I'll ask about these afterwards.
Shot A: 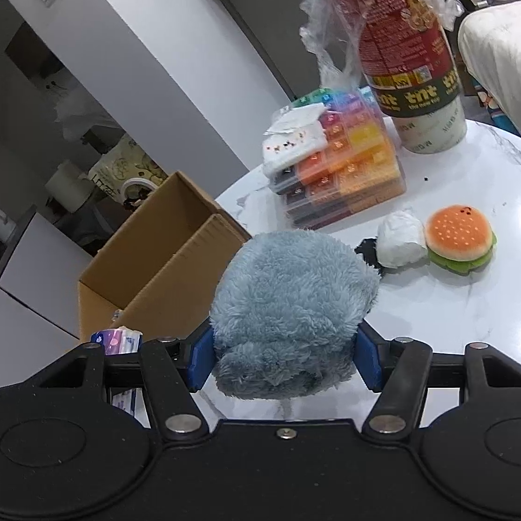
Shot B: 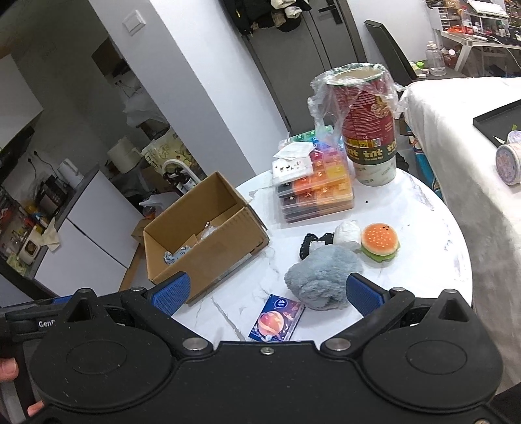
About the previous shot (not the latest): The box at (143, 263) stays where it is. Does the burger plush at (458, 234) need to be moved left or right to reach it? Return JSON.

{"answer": "left"}

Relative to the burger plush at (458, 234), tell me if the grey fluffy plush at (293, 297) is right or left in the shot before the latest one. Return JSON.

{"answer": "left"}

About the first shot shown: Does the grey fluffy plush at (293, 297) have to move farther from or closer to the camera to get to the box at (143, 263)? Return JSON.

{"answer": "farther"}

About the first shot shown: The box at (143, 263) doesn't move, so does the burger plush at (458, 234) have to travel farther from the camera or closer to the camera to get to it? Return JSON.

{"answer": "farther"}

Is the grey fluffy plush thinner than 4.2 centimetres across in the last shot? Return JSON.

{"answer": false}

